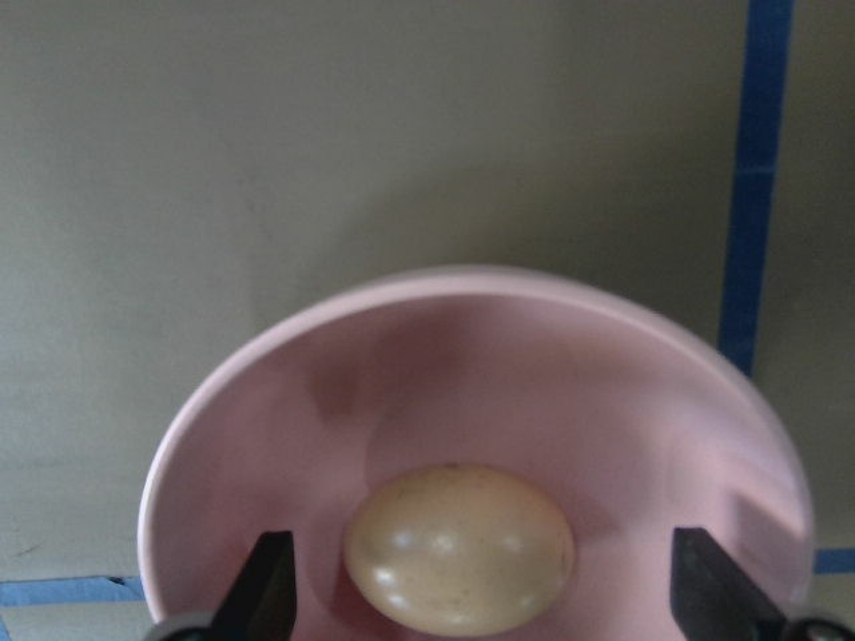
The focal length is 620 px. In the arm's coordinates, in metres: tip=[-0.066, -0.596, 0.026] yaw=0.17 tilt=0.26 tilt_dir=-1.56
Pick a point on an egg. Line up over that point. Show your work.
Egg: pixel (460, 544)
Going straight down, the gripper lands at: (478, 544)
Gap right in the image ~ -0.005 m
Gap up in the image ~ 0.008 m
Image right, in the arm's axes = (cos(yaw), sin(yaw)) = (cos(0.17), sin(0.17)) = (0.986, 0.169)
Image up, in the arm's axes = (-sin(yaw), cos(yaw)) = (-0.169, 0.986)
Move = gap right * image right + gap up * image up = -0.005 * (0.986, 0.169) + 0.008 * (-0.169, 0.986) = (-0.006, 0.007) m
Goal = tip + move = (-0.066, -0.596) + (-0.006, 0.007) = (-0.072, -0.589) m
Distance to move = sqrt((-0.006)**2 + 0.007**2) = 0.009 m
Lined up to begin with (within 0.02 m)? 0.009 < 0.02, so yes
